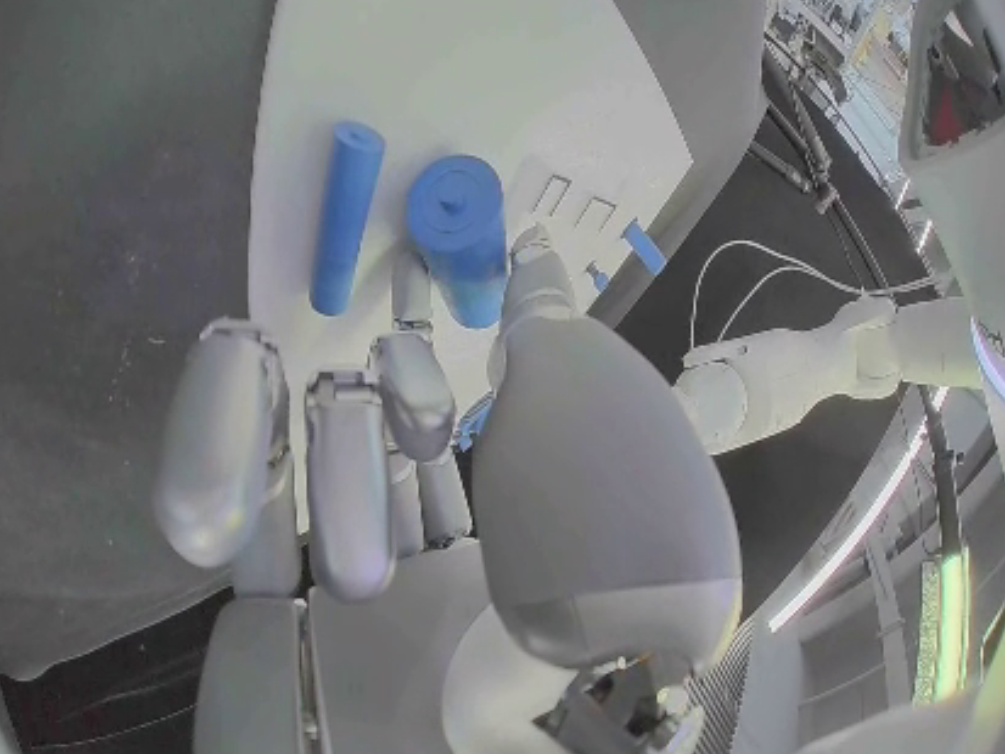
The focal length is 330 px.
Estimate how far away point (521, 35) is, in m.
0.090
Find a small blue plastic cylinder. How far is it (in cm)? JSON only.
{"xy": [356, 156], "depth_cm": 7.2}
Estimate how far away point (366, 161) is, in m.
0.074
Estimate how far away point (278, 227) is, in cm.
8.6
